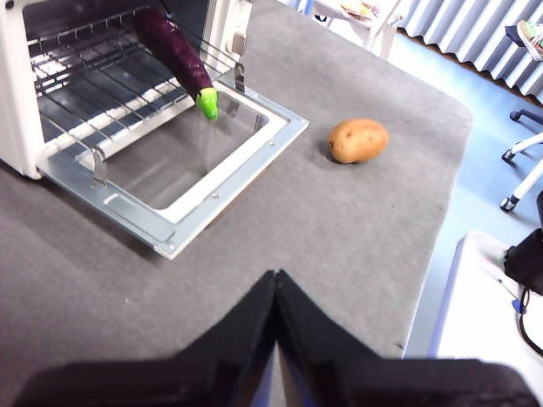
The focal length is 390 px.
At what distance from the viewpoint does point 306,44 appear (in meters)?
0.80

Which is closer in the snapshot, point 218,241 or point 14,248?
point 14,248

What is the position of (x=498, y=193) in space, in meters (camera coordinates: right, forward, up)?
(1.162, 2.023, 0.053)

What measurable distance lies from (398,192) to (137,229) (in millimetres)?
376

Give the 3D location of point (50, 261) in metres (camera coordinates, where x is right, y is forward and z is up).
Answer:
(-0.201, 0.363, -0.053)

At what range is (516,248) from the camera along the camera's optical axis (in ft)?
1.69

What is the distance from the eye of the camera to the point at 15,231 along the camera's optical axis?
0.37 m

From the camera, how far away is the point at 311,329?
0.09 metres

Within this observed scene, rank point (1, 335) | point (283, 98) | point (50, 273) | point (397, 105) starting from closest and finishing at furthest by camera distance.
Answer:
point (1, 335)
point (50, 273)
point (283, 98)
point (397, 105)

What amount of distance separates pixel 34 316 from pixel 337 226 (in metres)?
0.33

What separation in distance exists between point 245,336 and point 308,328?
0.57 inches

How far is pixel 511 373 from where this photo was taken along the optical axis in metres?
0.05

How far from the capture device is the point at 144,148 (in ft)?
1.60

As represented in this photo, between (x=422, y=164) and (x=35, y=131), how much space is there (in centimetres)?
53.3

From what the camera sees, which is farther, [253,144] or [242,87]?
[242,87]

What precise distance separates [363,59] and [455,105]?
21.1 centimetres

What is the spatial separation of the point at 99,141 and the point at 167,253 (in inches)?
6.21

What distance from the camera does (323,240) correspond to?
0.47m

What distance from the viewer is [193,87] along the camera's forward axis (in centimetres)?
43.3

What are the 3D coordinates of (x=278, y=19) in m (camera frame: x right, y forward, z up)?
(0.015, 0.837, 0.388)

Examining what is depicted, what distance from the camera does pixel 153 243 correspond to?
35.2 cm

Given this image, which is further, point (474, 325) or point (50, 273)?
point (474, 325)

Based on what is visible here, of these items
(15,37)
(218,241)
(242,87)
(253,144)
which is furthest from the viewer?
(242,87)
